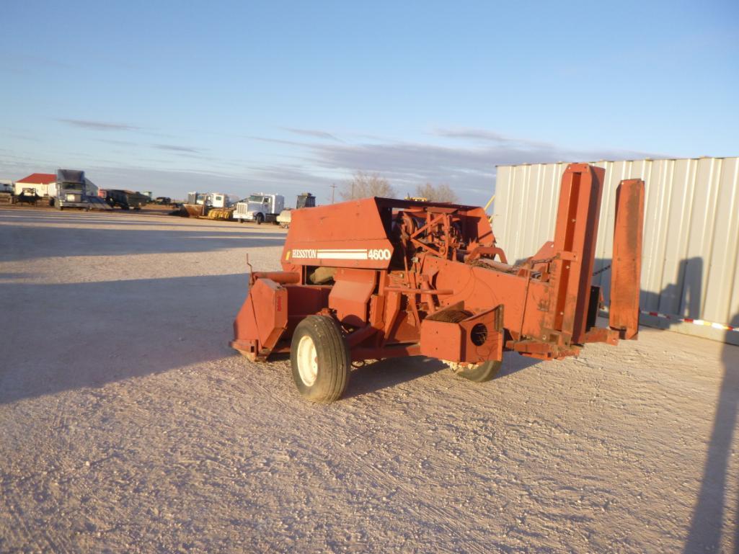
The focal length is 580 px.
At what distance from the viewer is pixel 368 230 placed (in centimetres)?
611

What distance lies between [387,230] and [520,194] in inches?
313

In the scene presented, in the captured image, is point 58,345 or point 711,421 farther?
point 58,345

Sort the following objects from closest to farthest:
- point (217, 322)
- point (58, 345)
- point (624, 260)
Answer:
1. point (624, 260)
2. point (58, 345)
3. point (217, 322)

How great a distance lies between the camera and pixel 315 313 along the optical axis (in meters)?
6.95

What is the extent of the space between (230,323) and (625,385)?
5.72 meters

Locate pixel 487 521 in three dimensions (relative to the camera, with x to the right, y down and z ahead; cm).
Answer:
(74, 154, 362)

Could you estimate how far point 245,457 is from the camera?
4332mm

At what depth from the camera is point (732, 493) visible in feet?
13.8

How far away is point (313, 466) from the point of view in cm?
425

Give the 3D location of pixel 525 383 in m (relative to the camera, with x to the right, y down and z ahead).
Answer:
(1.85, 1.26, 6.79)

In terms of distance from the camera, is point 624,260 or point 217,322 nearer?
point 624,260

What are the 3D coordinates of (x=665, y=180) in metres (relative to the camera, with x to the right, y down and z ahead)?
(5.52, -1.80, 10.72)

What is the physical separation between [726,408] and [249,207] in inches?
1785

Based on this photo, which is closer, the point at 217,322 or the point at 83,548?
the point at 83,548

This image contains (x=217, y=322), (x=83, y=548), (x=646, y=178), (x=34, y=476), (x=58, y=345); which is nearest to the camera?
(x=83, y=548)

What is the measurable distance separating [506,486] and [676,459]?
1.70 meters

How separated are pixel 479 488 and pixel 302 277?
168 inches

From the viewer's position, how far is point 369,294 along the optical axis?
6.13 m

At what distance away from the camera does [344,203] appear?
6.60m

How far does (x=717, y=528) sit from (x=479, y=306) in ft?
7.77

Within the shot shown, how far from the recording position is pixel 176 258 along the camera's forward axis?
1762cm

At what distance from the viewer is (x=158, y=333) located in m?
8.16
